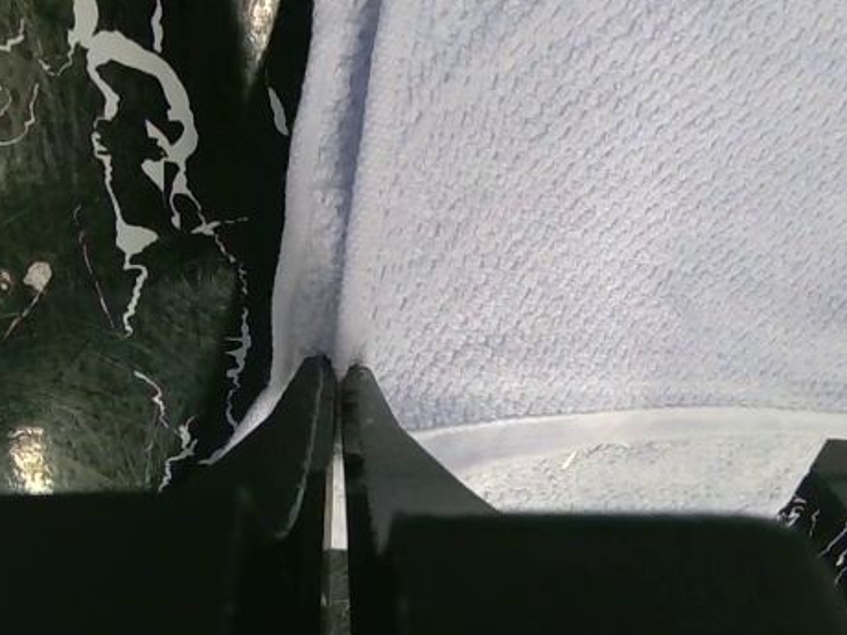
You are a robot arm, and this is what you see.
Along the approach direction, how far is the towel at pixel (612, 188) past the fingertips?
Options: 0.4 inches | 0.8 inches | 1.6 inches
1.6 inches
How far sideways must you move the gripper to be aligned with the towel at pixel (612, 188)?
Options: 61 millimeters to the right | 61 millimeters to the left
61 millimeters to the right
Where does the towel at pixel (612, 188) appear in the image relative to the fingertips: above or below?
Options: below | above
above
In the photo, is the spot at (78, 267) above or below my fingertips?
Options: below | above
above
